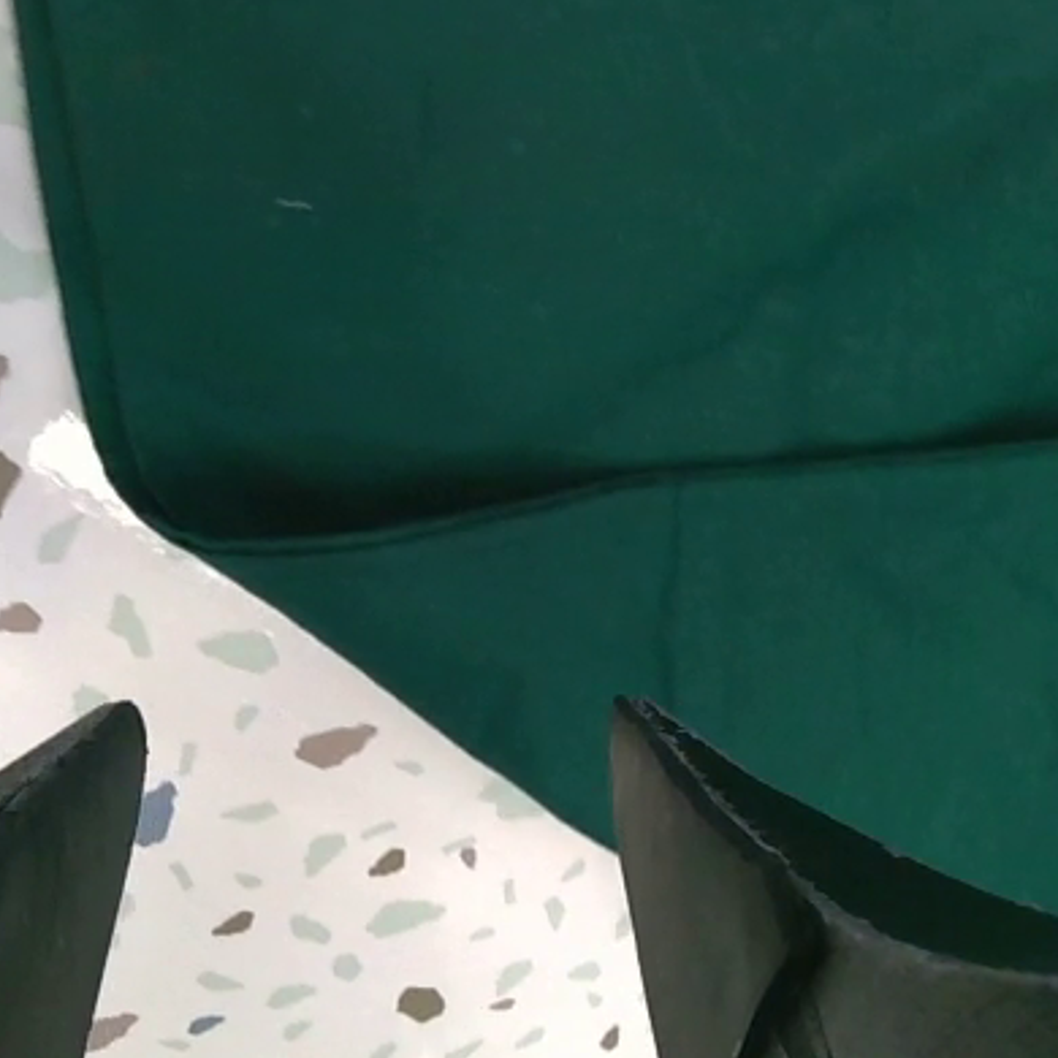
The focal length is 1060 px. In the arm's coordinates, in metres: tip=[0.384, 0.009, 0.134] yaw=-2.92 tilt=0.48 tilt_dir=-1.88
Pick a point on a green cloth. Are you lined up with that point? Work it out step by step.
Green cloth: at (722, 302)
Where the gripper would land: (268, 448)
Gap right in the picture: about 0.114 m
Gap up in the picture: about 0.030 m
Picture right, in the arm's axes = (cos(yaw), sin(yaw)) = (cos(-2.92), sin(-2.92)) = (-0.976, -0.220)
Picture up, in the arm's axes = (-sin(yaw), cos(yaw)) = (0.220, -0.976)
Move = gap right * picture right + gap up * picture up = 0.114 * (-0.976, -0.220) + 0.030 * (0.220, -0.976) = (-0.105, -0.054) m
Target = tip + move = (0.384, 0.009) + (-0.105, -0.054) = (0.279, -0.045) m
Length of the move = sqrt((-0.105)^2 + (-0.054)^2) = 0.118 m
Lined up (within 0.02 m)? 0.118 >= 0.02, so no
